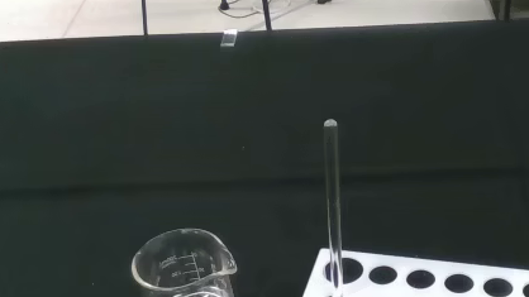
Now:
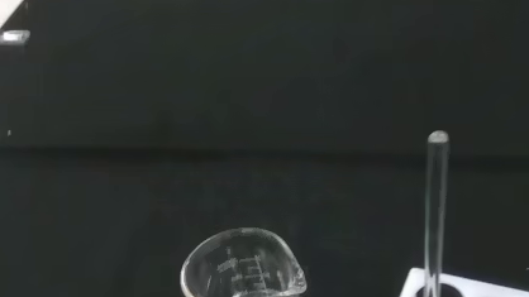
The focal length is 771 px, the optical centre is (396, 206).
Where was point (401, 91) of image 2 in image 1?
[304, 127]
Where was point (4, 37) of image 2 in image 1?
out of view
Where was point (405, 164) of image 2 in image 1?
[311, 184]
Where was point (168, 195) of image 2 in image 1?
[106, 222]
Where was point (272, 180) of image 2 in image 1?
[198, 204]
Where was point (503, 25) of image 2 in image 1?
[386, 71]
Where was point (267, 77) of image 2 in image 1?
[186, 122]
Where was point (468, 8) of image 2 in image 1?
[357, 58]
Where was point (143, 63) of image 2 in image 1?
[72, 117]
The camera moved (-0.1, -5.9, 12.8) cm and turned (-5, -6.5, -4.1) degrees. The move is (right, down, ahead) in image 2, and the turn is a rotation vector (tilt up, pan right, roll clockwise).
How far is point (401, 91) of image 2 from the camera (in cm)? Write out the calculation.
In image 1: (304, 127)
Lens distortion: small
Without the rotation = (304, 127) rotated by (5, 6.5, 4.1) degrees = (400, 56)
Disparity in y = 56 - 91 = -35 px
Pixels from centre = 56 - 206 = -150 px
Depth = (focal length * move down - pixels from centre * move ahead) / disparity = (771 * (-5.9) - (-150) * 12.8) / (-35) = (-4548.9 - (-1920)) / (-35) = -2628.9 / (-35) = 75.1 cm
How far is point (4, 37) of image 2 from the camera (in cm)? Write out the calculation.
In image 1: out of view, so can't triangulate
Estimated depth: about 85.2 cm
